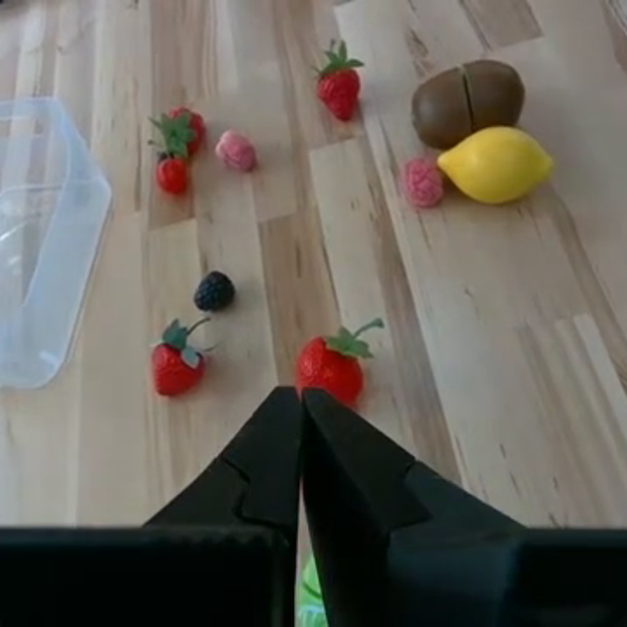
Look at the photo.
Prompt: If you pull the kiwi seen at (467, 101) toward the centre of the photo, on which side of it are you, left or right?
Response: Left.

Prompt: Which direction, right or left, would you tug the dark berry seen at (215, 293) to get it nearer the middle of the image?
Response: Right.

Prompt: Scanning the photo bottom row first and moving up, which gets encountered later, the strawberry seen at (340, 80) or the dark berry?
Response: The strawberry.

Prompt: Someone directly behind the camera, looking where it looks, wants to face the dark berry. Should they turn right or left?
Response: Left.

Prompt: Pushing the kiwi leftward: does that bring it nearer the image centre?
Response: Yes.

